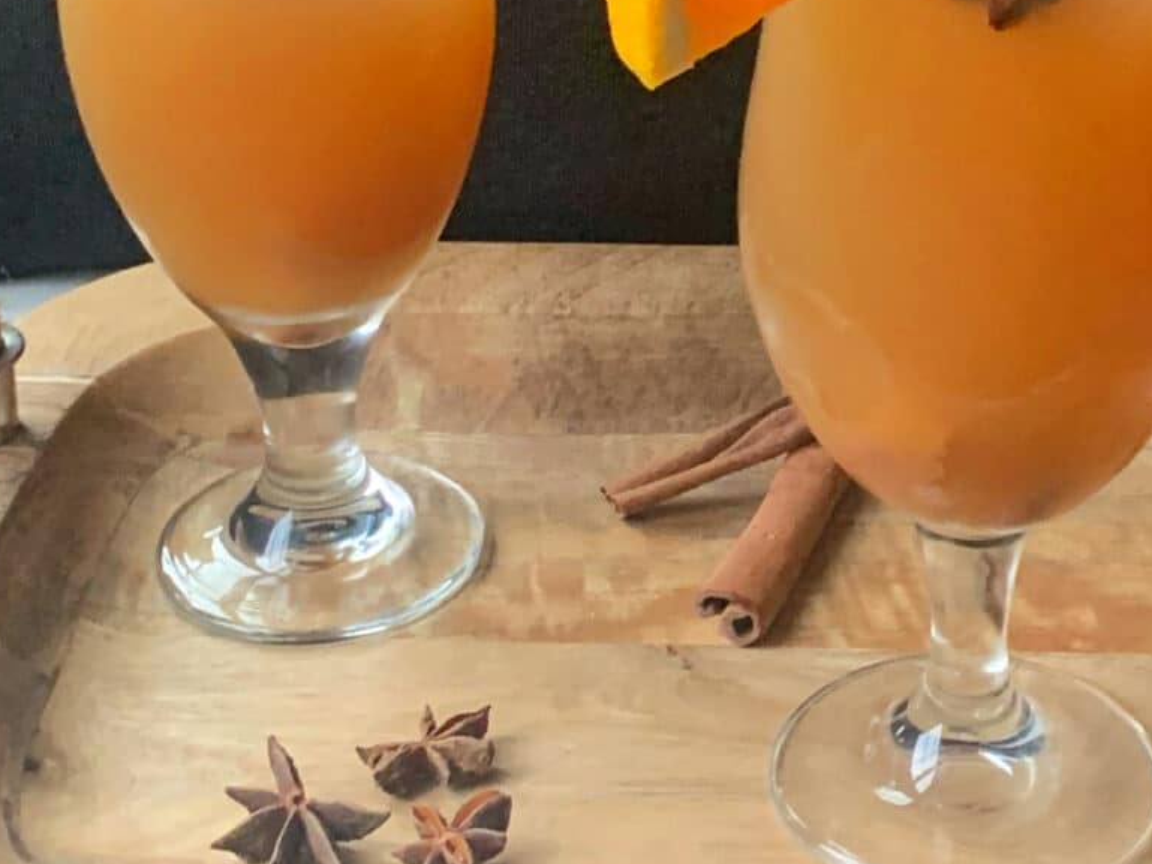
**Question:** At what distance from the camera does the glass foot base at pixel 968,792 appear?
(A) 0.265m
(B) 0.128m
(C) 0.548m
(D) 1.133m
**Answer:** (C) 0.548m

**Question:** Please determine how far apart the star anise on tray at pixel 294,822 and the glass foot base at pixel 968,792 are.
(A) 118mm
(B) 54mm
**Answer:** (A) 118mm

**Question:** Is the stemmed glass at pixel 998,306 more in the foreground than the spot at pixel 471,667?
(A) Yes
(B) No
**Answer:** (A) Yes

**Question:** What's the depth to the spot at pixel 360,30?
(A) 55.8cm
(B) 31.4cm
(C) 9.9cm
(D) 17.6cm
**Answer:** (A) 55.8cm

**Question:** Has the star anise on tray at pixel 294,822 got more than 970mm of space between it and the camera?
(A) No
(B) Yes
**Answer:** (A) No

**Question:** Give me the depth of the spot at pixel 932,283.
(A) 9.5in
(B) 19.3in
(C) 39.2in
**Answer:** (B) 19.3in

